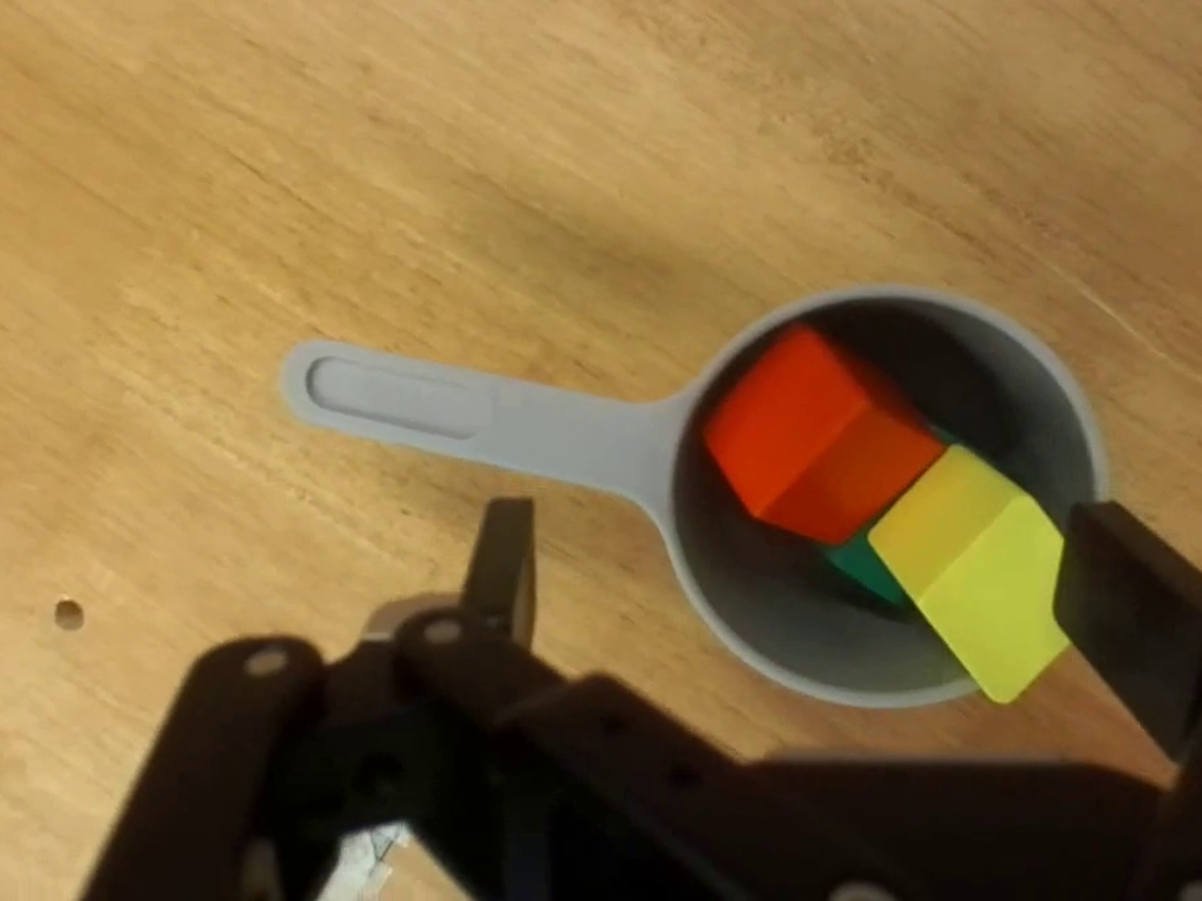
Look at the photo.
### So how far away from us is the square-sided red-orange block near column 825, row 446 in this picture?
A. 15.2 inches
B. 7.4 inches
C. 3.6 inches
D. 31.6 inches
B

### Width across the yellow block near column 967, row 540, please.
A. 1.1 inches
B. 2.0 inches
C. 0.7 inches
A

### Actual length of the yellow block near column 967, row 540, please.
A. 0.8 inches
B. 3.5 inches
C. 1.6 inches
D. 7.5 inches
C

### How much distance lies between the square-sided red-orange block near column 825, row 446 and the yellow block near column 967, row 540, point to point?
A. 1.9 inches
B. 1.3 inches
B

